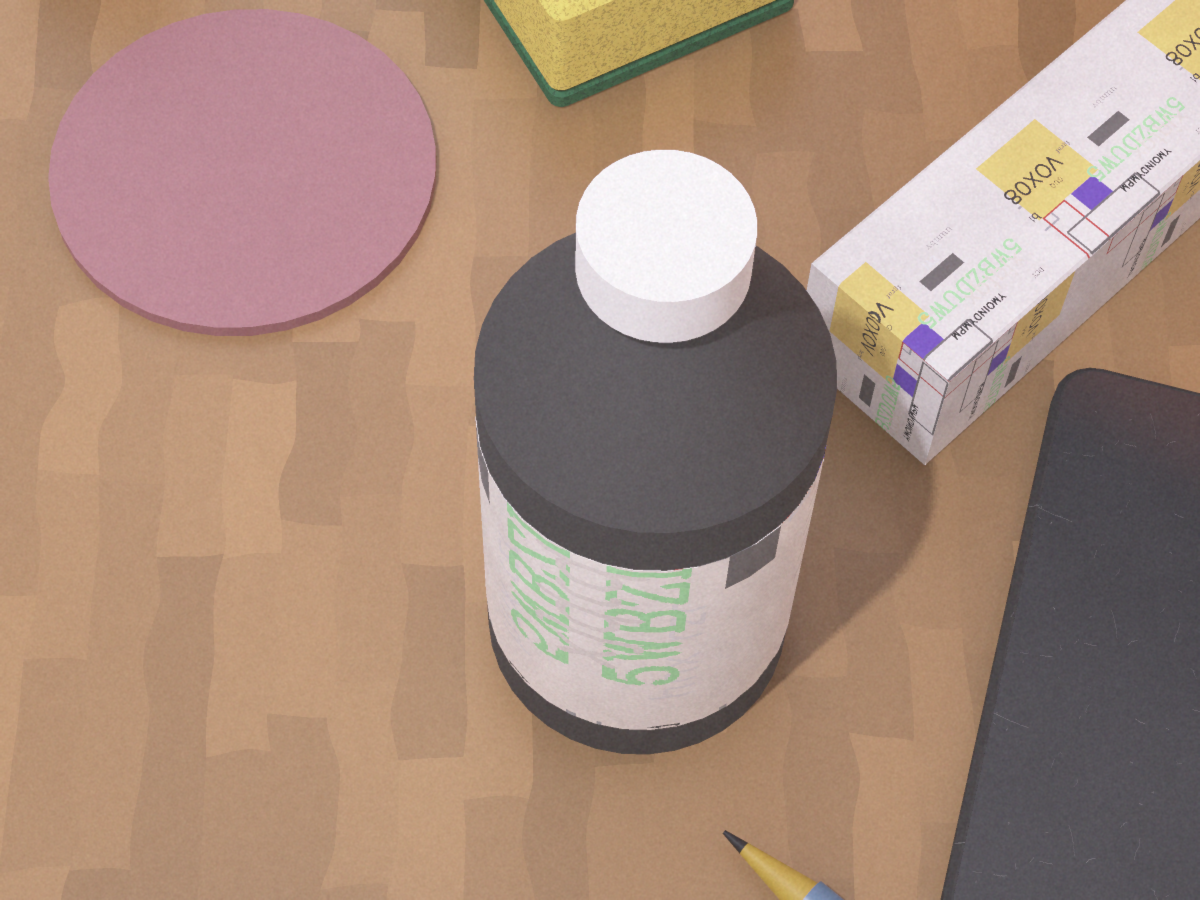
**The bottle at pixel (649, 459) and the coaster at pixel (243, 172): which of them is farther from the lens?**
The coaster.

**Checking: how far is pixel (328, 258) from my camera right now in centimetres?**
About 57.0 cm.

**From this vantage point, how far off is pixel (147, 94) in centimetres?**
About 59.1 cm.

